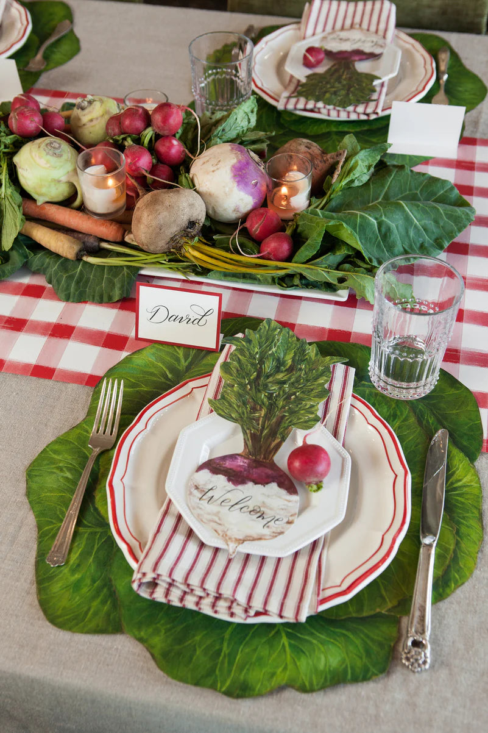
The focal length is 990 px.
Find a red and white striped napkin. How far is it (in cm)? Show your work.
Position in the image: (242, 572)
Edges: (195, 610), (351, 370)
Size in the image = sqrt((351 - 195)**2 + (610 - 370)**2) = 286 px
Actual size ~ 22.8 cm
Depth = focal length * actual size / size in the image = 990 * 22.8 / 286 = 78.9 cm
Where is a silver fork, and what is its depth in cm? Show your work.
Position in the image: (97, 446)
Edges: (53, 566), (122, 380)
Size in the image = sqrt((122 - 53)**2 + (566 - 380)**2) = 198 px
Actual size ~ 18.3 cm
Depth = focal length * actual size / size in the image = 990 * 18.3 / 198 = 91.5 cm
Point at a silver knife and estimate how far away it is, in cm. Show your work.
Position in the image: (426, 556)
Edges: (415, 671), (443, 429)
Size in the image = sqrt((443 - 415)**2 + (671 - 429)**2) = 244 px
Actual size ~ 20.1 cm
Depth = focal length * actual size / size in the image = 990 * 20.1 / 244 = 81.6 cm
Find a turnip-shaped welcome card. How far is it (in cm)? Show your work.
Position in the image: (262, 429)
Edges: (229, 552), (286, 328)
Size in the image = sqrt((286 - 229)**2 + (552 - 328)**2) = 231 px
Actual size ~ 20.7 cm
Depth = focal length * actual size / size in the image = 990 * 20.7 / 231 = 88.7 cm
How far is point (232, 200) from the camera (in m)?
1.086
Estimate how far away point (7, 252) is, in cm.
113.9
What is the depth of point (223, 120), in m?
1.163
